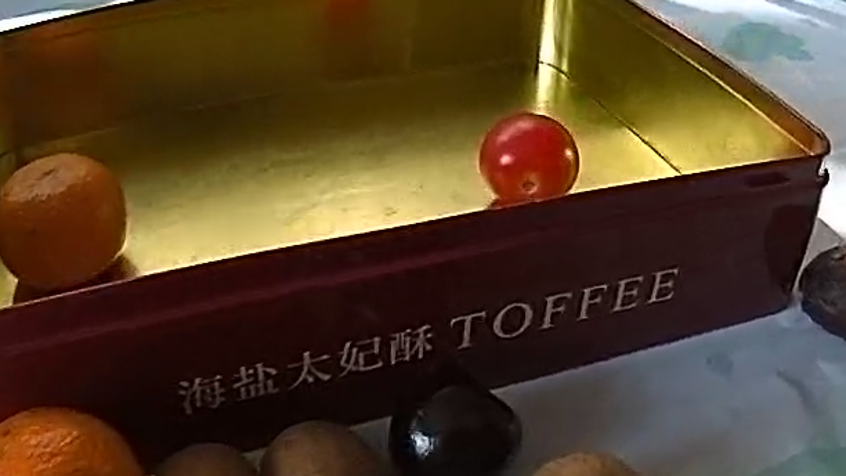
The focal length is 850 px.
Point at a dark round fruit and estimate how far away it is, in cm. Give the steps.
Pixel: (458, 433)
Opposite edges: (399, 472), (511, 409)
Size in pixels = sqrt((511 - 399)**2 + (472 - 409)**2) = 129 px
True size ~ 2.6 cm
Depth = focal length * true size / size in pixels = 850 * 2.6 / 129 = 17.1 cm
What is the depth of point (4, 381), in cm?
15.5
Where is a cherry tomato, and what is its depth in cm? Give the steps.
Pixel: (527, 159)
Opposite edges: (478, 162), (577, 149)
Size in pixels = sqrt((577 - 478)**2 + (162 - 149)**2) = 100 px
True size ~ 3.0 cm
Depth = focal length * true size / size in pixels = 850 * 3.0 / 100 = 25.5 cm
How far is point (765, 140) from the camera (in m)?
0.230
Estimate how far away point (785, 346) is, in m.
0.218
